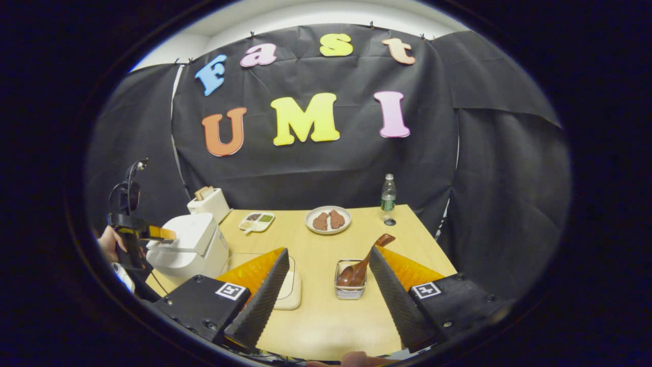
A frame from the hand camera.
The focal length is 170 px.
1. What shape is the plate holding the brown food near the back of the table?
Round
2. Tell me how far into the scene the spot at 349,285 sits, measured from the camera.
approx. 30.8 centimetres
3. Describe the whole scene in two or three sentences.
A light wooden table stands in front of a black cloth backdrop decorated with large colourful letters. On the table are white appliances, a plate of brown food, a divided dish, a bottle and a clear container with a brown spoon. A gripper with orange and black fingers is in the foreground, and a hand holds another device at the left.
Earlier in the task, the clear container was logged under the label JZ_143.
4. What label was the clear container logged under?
The clear container was logged under the label JZ_143.
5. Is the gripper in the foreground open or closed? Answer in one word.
Open
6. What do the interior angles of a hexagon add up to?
720 degrees
